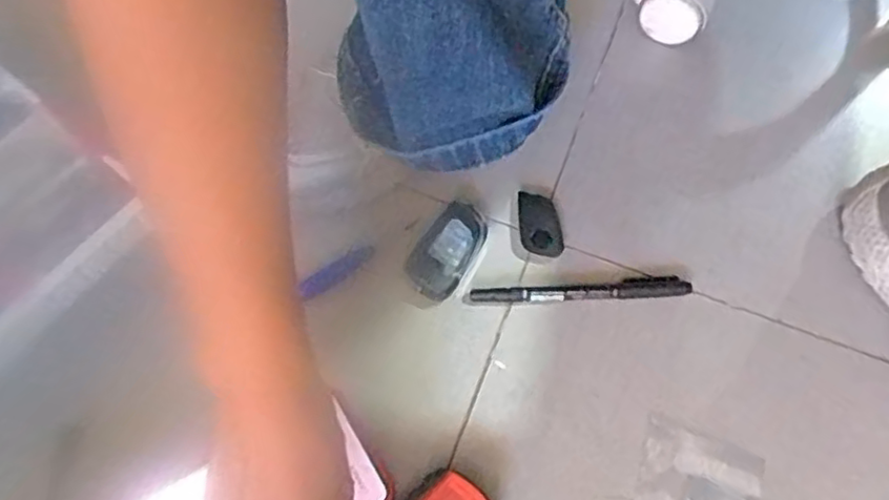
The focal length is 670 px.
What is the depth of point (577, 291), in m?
0.418
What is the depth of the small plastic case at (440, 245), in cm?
43.2
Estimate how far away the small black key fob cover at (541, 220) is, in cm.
44.6
